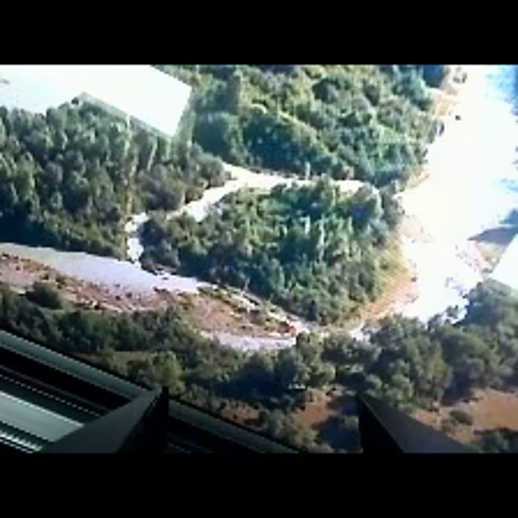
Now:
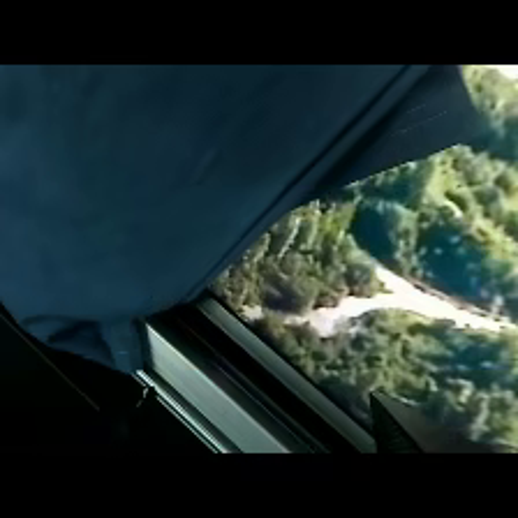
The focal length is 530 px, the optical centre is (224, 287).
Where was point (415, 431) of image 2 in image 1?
on the gripper
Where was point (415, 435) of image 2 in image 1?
on the gripper
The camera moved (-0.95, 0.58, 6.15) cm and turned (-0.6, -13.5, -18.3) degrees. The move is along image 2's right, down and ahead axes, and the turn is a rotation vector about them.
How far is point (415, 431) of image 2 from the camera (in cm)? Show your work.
In image 1: it moves with the camera, so can't triangulate
Depth ≈ 15.2 cm
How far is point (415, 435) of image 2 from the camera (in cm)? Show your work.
In image 1: it moves with the camera, so can't triangulate
Depth ≈ 15.1 cm
